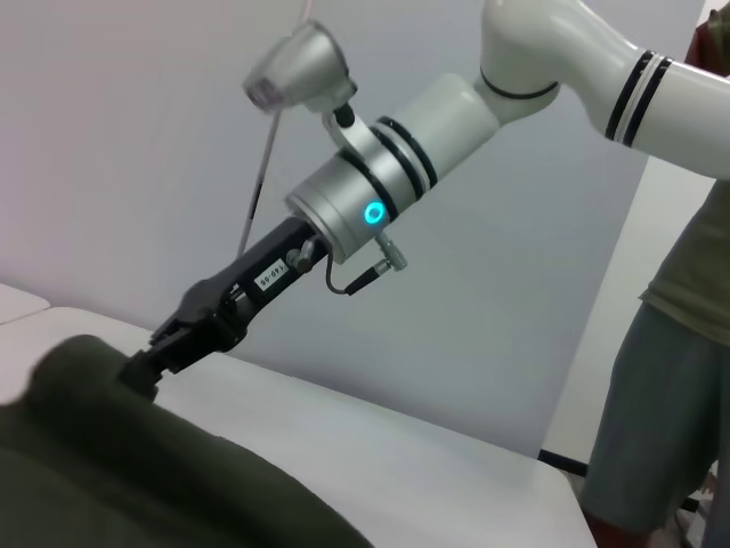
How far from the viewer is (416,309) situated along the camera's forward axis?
2.521ft

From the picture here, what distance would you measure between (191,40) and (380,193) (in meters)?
0.39

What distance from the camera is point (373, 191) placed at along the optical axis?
1.498ft

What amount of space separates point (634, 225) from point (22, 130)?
1.87 m

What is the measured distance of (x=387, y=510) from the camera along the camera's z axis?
1.782ft

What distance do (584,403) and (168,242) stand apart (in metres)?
1.87

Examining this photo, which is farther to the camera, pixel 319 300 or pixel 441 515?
pixel 319 300

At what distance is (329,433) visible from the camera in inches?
25.82

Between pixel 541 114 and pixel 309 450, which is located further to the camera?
pixel 541 114

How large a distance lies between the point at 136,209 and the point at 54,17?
0.711 ft

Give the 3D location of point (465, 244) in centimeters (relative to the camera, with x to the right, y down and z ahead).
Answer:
(11.8, -3.6, 75.4)

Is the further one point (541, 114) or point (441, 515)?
point (541, 114)

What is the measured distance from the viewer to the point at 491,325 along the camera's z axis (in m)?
0.77

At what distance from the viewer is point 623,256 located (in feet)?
7.22

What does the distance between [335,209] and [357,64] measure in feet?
1.08

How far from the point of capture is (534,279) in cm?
75.5

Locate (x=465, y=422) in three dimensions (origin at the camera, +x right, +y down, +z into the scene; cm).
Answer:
(12.2, 16.2, 78.2)

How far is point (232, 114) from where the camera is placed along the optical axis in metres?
0.75

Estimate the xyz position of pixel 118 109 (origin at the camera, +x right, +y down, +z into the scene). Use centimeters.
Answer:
(-25.8, -18.3, 75.6)

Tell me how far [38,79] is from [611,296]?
1.89 metres

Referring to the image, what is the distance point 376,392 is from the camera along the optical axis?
0.78 meters
